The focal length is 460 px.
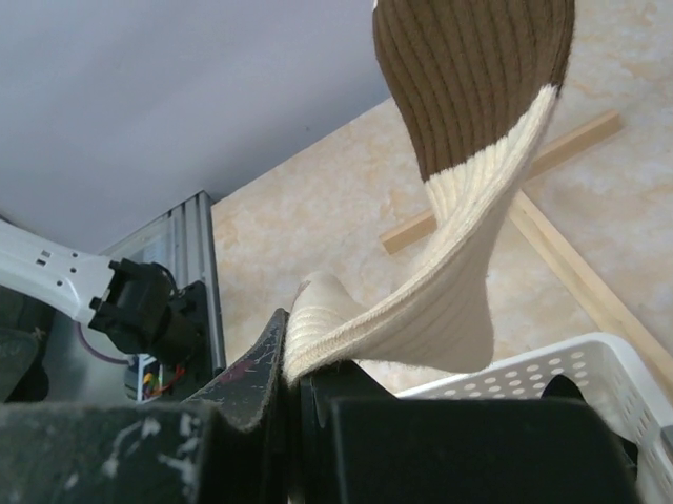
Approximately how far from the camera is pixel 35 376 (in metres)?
0.633

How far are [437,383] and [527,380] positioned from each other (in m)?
0.064

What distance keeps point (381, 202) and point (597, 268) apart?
0.254 metres

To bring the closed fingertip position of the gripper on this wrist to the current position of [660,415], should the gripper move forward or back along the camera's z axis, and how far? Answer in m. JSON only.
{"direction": "forward", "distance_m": 0.116}

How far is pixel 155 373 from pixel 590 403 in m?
0.487

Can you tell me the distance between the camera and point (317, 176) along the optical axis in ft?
2.191

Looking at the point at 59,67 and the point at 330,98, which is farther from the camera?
the point at 330,98

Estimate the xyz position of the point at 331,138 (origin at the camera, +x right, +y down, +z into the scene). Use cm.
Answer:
(-0.8, -17.7, 70.7)

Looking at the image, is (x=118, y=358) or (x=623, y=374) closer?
(x=623, y=374)

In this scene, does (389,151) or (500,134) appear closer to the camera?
(500,134)

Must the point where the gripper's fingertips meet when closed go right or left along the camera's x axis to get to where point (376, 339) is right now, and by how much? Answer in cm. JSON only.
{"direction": "right", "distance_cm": 2.0}

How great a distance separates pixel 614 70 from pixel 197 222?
23.79 inches

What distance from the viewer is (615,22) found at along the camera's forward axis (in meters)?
0.578

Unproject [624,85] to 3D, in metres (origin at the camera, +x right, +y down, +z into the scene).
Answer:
(0.317, -0.184, 0.516)

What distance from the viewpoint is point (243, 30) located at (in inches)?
24.76

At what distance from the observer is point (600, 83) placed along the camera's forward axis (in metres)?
0.532

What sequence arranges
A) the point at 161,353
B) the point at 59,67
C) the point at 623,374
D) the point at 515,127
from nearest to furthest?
the point at 515,127 → the point at 623,374 → the point at 161,353 → the point at 59,67

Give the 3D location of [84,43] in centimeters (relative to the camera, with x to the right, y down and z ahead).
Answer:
(-33.6, -27.9, 58.6)

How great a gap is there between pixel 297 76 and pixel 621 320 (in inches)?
21.57

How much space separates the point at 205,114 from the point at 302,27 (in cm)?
19.5

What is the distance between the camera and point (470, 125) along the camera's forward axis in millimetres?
117

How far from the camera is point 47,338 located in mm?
722

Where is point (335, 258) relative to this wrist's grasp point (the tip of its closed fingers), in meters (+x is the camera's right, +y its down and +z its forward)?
(0.011, -0.013, 0.409)

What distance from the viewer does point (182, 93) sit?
2.184 feet

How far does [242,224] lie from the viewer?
684 mm

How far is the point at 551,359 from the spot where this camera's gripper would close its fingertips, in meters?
0.235

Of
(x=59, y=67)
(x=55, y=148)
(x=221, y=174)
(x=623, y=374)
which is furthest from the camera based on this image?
(x=221, y=174)
